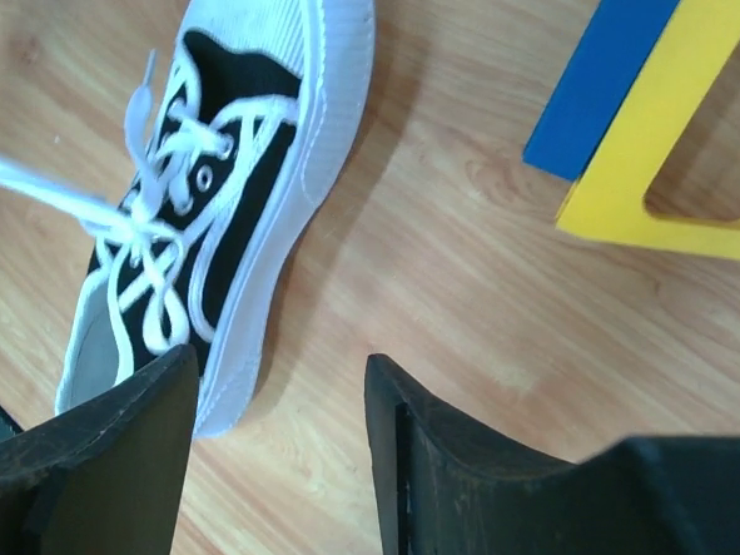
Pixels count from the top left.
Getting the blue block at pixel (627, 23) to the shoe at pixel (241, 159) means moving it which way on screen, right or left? left
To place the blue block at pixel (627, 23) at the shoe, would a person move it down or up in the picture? down
